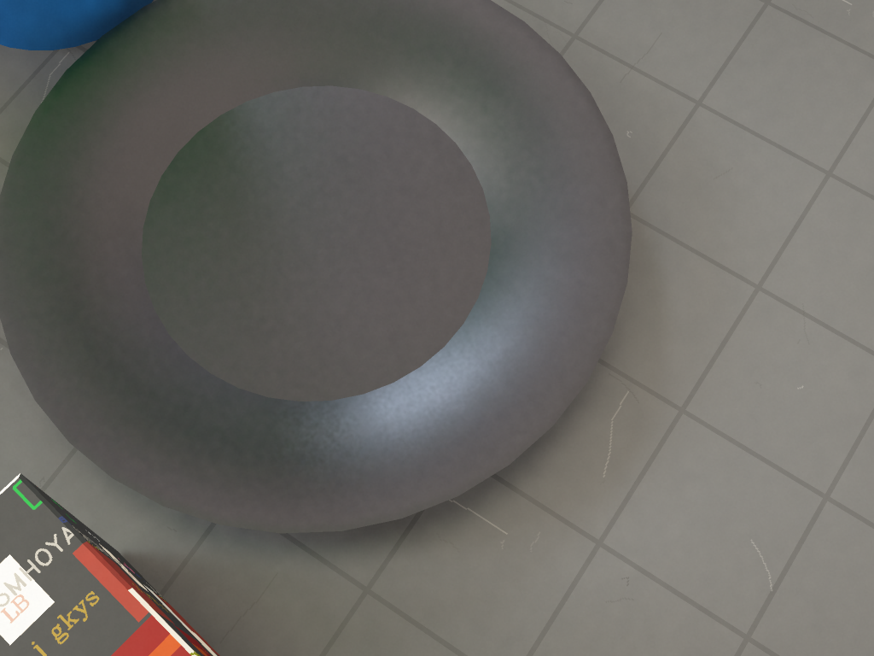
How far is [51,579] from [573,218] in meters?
0.167

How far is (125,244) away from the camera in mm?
338

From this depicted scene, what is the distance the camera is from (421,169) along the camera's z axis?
0.348 metres

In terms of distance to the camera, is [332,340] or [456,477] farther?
[332,340]

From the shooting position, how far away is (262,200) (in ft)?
1.132

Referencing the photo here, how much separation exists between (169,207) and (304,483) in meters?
0.092

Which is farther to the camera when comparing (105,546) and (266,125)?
(266,125)

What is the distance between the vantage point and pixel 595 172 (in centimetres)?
33.6

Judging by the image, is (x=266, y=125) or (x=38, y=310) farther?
(x=266, y=125)

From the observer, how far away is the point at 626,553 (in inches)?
12.26

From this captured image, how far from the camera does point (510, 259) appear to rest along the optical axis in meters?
0.335

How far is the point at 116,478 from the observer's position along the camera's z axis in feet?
1.000

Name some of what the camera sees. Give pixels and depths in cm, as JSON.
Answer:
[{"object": "plate", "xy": [311, 254], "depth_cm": 33.9}]

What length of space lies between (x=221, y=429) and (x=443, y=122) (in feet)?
0.358

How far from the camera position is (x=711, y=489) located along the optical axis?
31.7cm

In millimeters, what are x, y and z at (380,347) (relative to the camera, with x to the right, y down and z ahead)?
(-15, 5, 328)

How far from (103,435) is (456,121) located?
0.131 metres

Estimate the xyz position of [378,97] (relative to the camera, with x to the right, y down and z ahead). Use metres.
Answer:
(-0.017, -0.067, 0.357)
